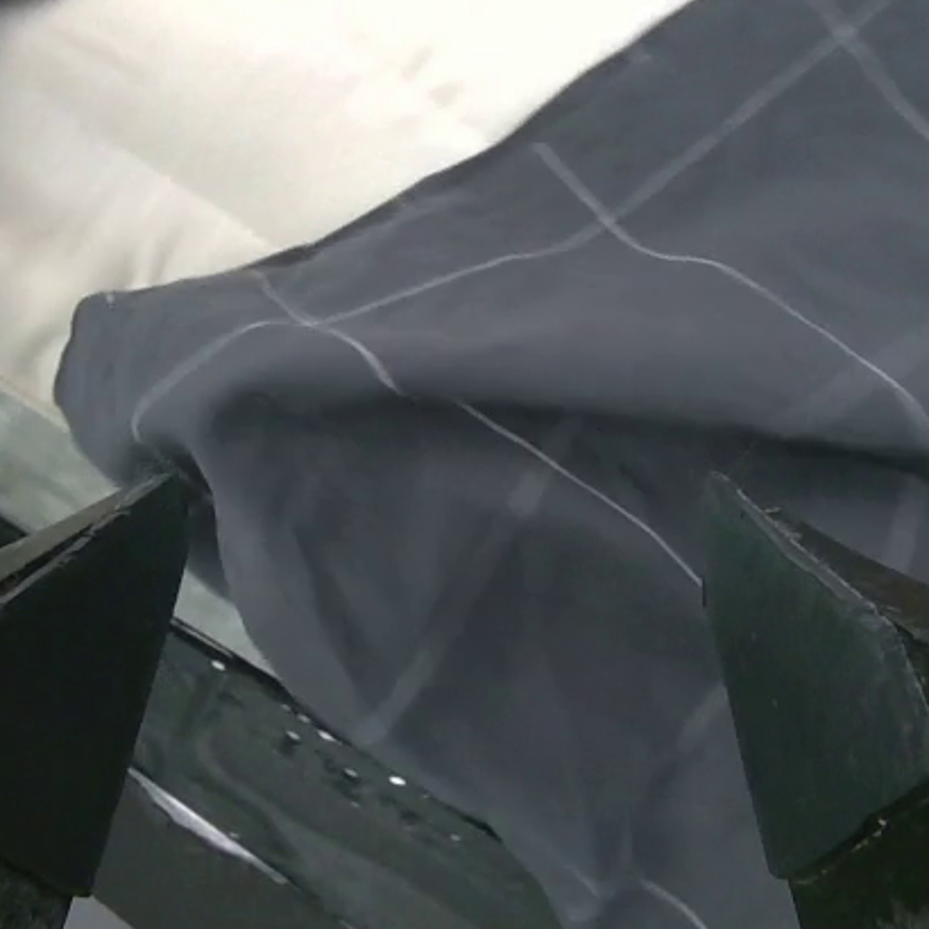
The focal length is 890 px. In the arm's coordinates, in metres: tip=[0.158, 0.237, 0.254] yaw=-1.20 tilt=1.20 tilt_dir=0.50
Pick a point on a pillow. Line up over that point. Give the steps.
Pillow: at (270, 12)
Going straight down, the gripper lands at: (556, 556)
Error right in the image ≈ -0.080 m
Error up in the image ≈ 0.165 m
Image right, in the arm's axes = (cos(yaw), sin(yaw)) = (cos(-1.20), sin(-1.20)) = (0.362, -0.932)
Image up, in the arm's axes = (-sin(yaw), cos(yaw)) = (0.932, 0.362)
Move = error right * image right + error up * image up = -0.080 * (0.362, -0.932) + 0.165 * (0.932, 0.362) = (0.125, 0.134) m
New position = tip + move = (0.158, 0.237) + (0.125, 0.134) = (0.283, 0.371) m
Distance to move = sqrt(0.125^2 + 0.134^2) = 0.183 m
Already lined up (within 0.02 m)? 0.183 >= 0.02, so no
